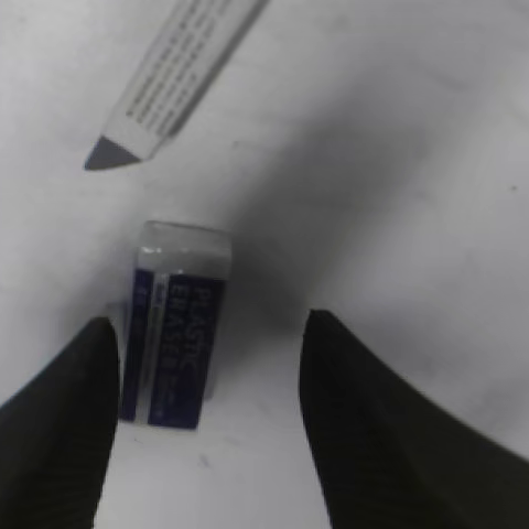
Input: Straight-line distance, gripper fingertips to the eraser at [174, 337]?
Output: From the fingertips, the distance to the eraser at [174, 337] comes to 0.9 centimetres.
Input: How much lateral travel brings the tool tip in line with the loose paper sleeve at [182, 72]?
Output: Centering the tool tip on the loose paper sleeve at [182, 72] calls for a sideways translation of 0.5 centimetres left.
